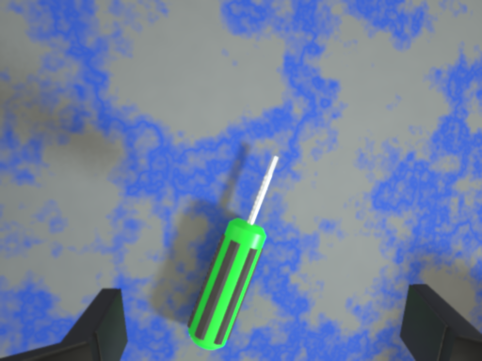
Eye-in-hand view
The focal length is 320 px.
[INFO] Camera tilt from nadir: 14°
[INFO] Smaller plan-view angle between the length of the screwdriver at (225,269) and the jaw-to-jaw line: 68°
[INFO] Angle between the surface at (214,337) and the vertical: 82°
